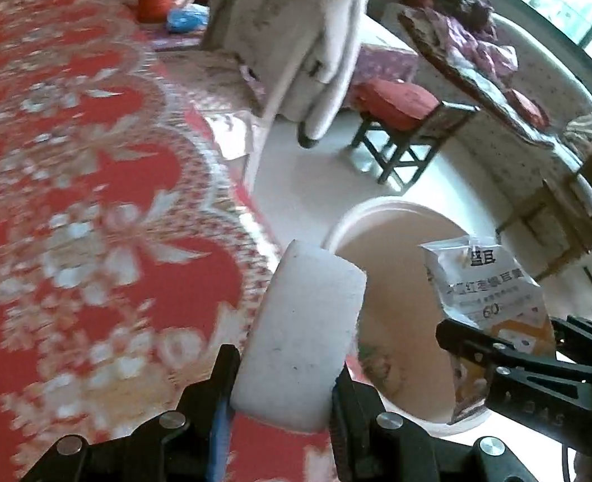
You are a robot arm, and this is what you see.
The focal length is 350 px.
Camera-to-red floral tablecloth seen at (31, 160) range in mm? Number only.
223

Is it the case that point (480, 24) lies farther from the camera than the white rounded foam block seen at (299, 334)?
Yes.

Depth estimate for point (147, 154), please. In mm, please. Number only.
261

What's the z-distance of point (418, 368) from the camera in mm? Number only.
491

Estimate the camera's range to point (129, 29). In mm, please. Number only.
379

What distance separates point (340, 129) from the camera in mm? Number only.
1668

